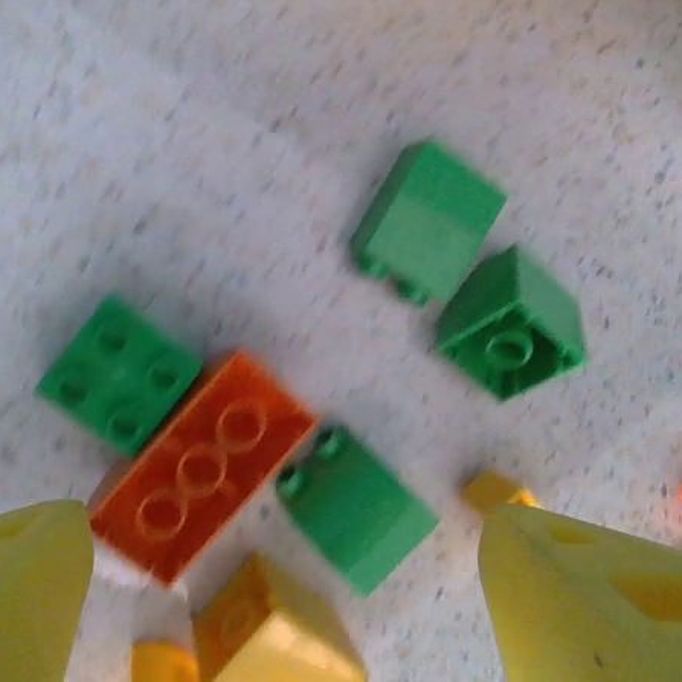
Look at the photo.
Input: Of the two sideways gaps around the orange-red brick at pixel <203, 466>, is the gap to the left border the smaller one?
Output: yes
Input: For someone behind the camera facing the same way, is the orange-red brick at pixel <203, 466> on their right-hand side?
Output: no
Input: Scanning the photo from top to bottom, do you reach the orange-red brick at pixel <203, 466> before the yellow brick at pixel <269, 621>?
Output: yes
